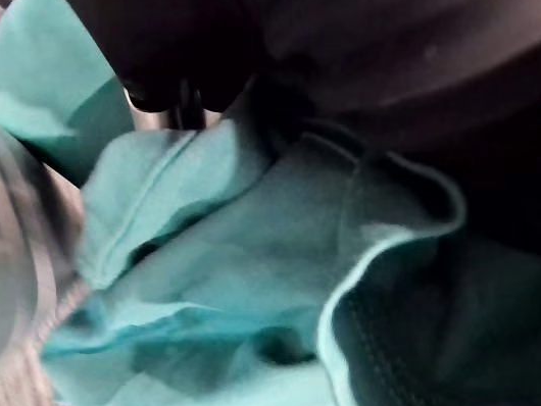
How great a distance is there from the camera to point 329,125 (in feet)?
0.226

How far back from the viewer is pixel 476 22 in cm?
8.7

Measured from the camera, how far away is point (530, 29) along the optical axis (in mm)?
78

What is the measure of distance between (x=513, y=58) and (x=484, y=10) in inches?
1.97

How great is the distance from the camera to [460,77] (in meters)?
0.051

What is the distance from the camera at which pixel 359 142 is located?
6.6 cm

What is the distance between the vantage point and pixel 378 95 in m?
0.058

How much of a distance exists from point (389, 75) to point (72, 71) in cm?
10.6

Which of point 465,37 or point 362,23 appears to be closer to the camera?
point 362,23

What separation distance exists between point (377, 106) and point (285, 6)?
2.4 cm

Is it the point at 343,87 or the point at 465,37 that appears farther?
the point at 465,37

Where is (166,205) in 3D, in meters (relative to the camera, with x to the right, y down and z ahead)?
(-0.023, 0.001, 0.071)

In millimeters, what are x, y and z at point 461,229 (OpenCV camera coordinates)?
(41, 6, 64)

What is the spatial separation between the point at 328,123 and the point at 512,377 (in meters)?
0.060

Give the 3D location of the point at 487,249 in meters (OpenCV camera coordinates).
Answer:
(0.044, 0.009, 0.061)

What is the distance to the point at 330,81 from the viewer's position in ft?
0.203

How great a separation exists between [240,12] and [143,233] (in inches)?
2.03

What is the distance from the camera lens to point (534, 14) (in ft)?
0.268

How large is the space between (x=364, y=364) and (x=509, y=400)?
0.97 inches

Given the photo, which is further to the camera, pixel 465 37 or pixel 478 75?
pixel 465 37

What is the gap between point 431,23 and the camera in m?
0.050
